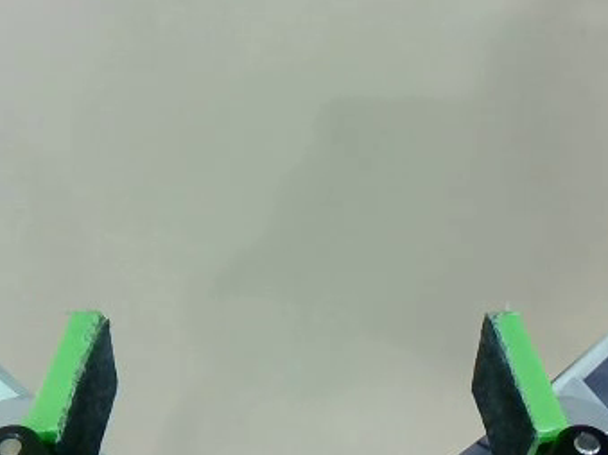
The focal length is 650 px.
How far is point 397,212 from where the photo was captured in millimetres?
363

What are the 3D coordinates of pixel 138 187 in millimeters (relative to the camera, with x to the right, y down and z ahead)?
(-87, -21, 335)

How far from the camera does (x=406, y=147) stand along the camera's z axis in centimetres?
35.1

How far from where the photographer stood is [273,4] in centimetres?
31.4

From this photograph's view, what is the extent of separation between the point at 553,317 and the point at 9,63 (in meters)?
0.362

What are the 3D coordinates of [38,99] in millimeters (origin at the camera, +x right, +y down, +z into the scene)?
(-137, -64, 311)

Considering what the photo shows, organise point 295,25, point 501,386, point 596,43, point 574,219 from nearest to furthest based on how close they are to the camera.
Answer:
point 501,386
point 295,25
point 596,43
point 574,219

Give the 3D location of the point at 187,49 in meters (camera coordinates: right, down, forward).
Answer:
(-0.059, -0.089, 0.315)

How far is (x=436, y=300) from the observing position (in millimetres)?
387

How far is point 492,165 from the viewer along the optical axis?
362 millimetres

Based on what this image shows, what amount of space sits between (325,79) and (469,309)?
169mm

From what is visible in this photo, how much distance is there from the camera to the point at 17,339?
35.5cm

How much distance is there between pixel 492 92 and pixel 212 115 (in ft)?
0.508

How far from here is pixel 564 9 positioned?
1.105ft

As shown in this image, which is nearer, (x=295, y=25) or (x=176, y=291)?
(x=295, y=25)

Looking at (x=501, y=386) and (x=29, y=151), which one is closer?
(x=501, y=386)

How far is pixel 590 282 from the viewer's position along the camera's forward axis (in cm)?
40.3

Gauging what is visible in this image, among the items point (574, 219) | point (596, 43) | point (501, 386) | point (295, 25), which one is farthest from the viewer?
point (574, 219)

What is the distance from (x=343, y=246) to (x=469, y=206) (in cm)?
7.7

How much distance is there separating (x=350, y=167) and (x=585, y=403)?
1318 mm

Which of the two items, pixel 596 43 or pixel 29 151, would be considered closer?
pixel 29 151

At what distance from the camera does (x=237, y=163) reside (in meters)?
0.339

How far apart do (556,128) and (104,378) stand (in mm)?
315
